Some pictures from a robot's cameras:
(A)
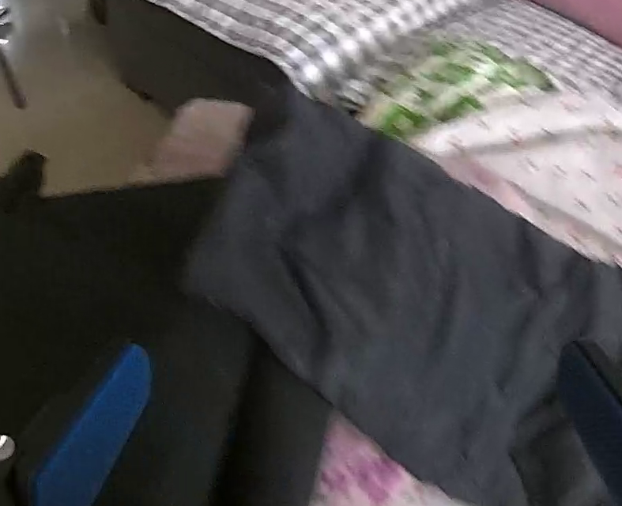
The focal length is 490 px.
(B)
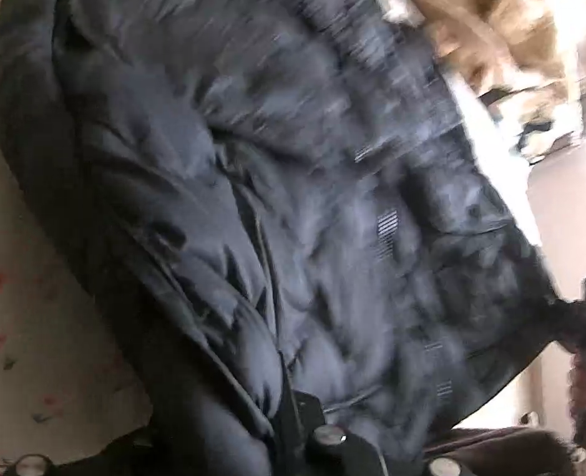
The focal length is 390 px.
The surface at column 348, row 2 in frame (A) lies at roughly 593 mm from the camera.
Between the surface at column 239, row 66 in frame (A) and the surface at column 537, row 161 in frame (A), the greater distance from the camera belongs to the surface at column 239, row 66 in frame (A).
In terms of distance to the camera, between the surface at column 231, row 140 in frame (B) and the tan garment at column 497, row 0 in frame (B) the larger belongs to the tan garment at column 497, row 0 in frame (B).
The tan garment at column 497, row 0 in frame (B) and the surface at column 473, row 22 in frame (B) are 220 mm apart.
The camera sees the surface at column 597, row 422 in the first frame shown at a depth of 82 mm.
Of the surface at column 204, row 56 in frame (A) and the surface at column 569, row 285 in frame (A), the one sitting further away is the surface at column 204, row 56 in frame (A).
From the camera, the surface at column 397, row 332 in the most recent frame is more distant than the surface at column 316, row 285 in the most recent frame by 43 mm.
